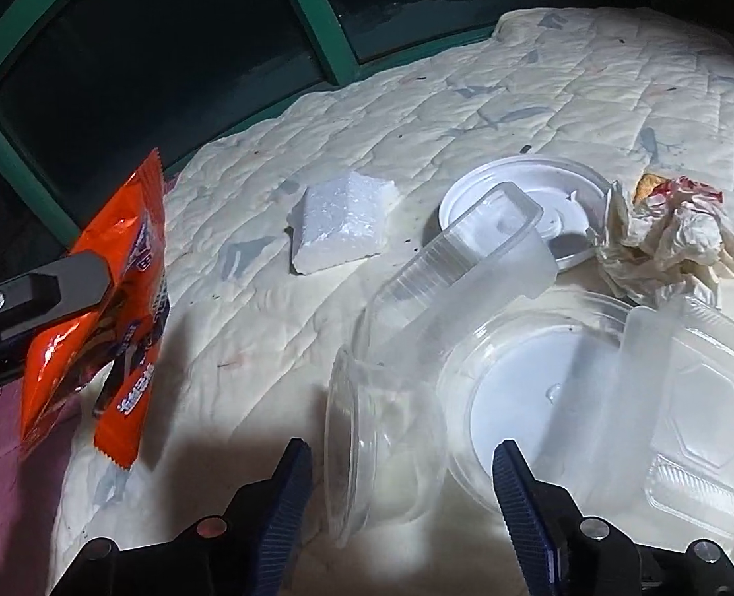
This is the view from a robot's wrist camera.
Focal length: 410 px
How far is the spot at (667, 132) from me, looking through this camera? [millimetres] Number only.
223
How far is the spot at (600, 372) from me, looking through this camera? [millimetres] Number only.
142
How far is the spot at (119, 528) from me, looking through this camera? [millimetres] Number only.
184
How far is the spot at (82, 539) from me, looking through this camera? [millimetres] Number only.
187
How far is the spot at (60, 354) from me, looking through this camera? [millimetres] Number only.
99
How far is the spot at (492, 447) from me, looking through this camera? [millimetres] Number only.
142
